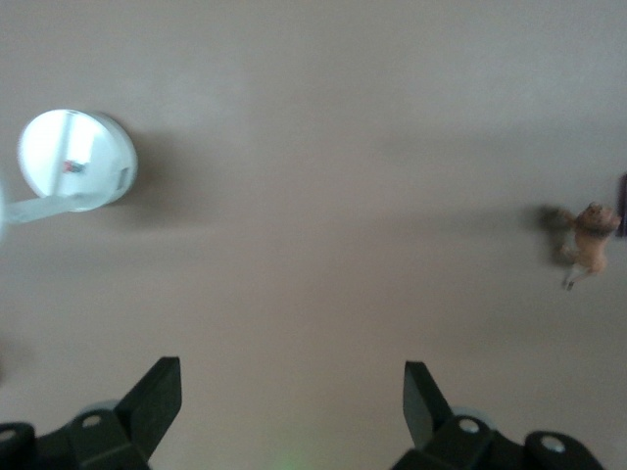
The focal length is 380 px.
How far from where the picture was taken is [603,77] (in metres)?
0.434

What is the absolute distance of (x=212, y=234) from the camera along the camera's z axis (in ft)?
1.636

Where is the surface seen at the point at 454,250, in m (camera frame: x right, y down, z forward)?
(0.181, 0.014, 0.498)

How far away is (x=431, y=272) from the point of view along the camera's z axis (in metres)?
0.508

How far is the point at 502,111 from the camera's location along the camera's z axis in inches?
17.56

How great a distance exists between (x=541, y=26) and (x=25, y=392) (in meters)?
0.859

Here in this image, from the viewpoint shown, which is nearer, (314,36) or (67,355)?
(314,36)

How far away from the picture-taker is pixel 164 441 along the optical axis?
603 mm

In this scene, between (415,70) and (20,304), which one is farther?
(20,304)

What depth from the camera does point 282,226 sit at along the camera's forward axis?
1.620ft

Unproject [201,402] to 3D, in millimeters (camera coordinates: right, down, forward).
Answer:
(-177, 251, 579)

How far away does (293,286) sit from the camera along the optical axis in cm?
51.8

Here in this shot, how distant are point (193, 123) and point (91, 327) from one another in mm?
332

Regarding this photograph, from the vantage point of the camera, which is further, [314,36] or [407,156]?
[407,156]

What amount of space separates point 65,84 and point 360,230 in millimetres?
398

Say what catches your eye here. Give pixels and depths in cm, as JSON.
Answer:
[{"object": "lion statue", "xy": [588, 240], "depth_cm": 43.8}]

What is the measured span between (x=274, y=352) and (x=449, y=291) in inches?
10.23

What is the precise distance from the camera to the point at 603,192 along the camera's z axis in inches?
18.59
